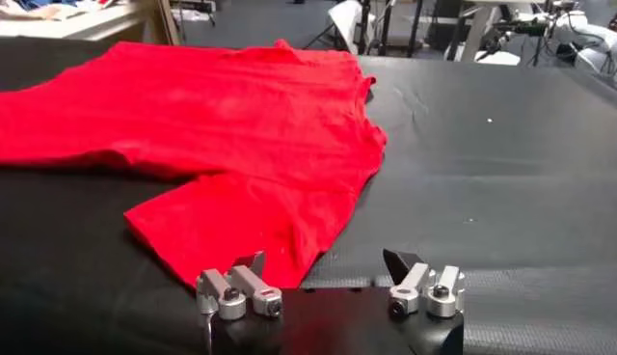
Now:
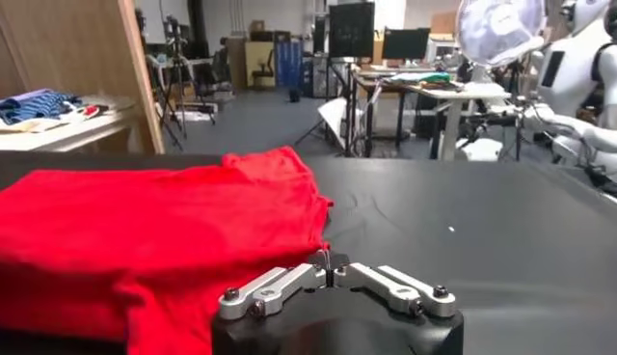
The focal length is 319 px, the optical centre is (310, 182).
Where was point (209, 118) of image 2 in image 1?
[208, 18]
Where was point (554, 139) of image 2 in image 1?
[579, 52]
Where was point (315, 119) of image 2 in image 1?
[323, 23]
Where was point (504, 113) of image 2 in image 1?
[534, 21]
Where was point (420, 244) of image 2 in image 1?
[461, 130]
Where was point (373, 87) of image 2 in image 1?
out of view
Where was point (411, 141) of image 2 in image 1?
[423, 52]
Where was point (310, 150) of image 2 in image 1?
hidden
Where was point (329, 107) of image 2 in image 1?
[339, 10]
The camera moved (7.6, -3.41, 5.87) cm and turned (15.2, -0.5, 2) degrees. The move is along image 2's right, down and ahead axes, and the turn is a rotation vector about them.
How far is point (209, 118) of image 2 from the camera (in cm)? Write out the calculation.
Same point in image 1: (208, 18)
Lens distortion: small
Without the rotation = (208, 18) rotated by (-15.2, 0.5, -2) degrees = (216, 118)
Parallax in x = 216 - 209 = 7 px, too small to triangulate
Depth ≈ 443.9 cm
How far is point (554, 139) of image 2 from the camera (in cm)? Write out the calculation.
Same point in image 1: (579, 52)
Lens distortion: small
Without the rotation = (579, 52) rotated by (-15.2, 0.5, -2) degrees = (561, 134)
Parallax in x = 561 - 554 = 7 px, too small to triangulate
Depth ≈ 150.0 cm
